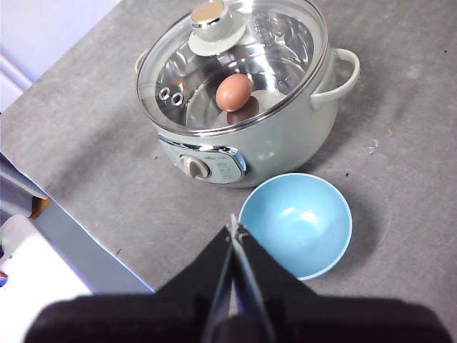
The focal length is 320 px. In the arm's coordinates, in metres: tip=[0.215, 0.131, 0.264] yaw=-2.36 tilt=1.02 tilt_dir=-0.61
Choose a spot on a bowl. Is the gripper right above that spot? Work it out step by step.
Bowl: pixel (295, 223)
Where the gripper would land: (297, 337)
Gap right in the image ≈ 0.012 m
Gap up in the image ≈ 0.120 m
Image right, in the arm's axes = (cos(yaw), sin(yaw)) = (cos(-2.36), sin(-2.36)) = (-0.710, -0.704)
Image up, in the arm's axes = (-sin(yaw), cos(yaw)) = (0.704, -0.710)
Move = gap right × image right + gap up × image up = 0.012 × (-0.710, -0.704) + 0.120 × (0.704, -0.710) = (0.076, -0.094) m
Target = tip + move = (0.215, 0.131) + (0.076, -0.094) = (0.291, 0.037) m
Length of the move = √(0.076² + (-0.094)²) = 0.121 m
Lined up (within 0.02 m)? 0.121 ≥ 0.02, so no
